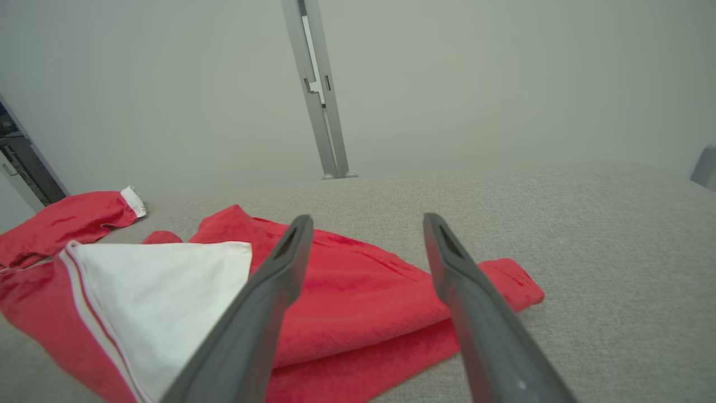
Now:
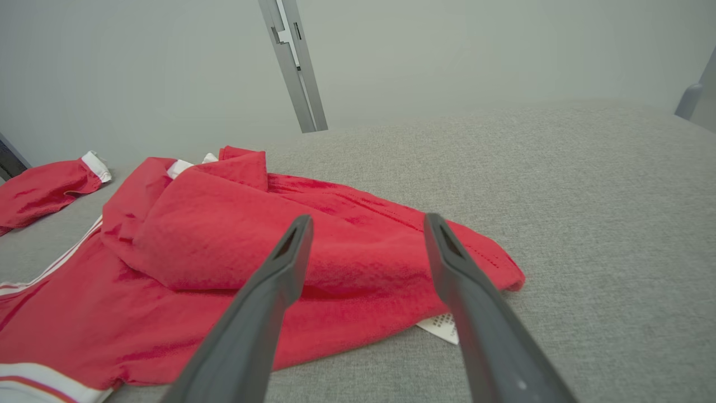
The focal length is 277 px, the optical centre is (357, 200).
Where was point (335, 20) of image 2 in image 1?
[363, 74]
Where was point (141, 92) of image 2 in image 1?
[177, 128]
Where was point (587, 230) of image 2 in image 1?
[612, 310]
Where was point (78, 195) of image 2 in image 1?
[113, 227]
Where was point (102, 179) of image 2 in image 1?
[137, 214]
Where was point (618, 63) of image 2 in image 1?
[635, 122]
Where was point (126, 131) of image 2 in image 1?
[158, 162]
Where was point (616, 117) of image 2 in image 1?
[636, 186]
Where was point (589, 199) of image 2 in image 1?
[613, 275]
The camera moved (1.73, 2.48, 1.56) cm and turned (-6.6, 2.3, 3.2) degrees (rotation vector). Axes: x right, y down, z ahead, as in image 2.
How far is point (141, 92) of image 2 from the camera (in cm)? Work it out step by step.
Match in image 1: (177, 128)
Lens distortion: small
With the camera's turn undone = (177, 128) rotated by (6.6, -2.3, -3.2) degrees = (149, 101)
Disparity in y = 101 - 92 = 9 px, too small to triangulate
Estimated depth ≈ 71.7 cm
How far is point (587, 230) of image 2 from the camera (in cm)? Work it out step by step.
Match in image 1: (612, 310)
Lens distortion: too large to triangulate
Estimated depth ≈ 19.0 cm
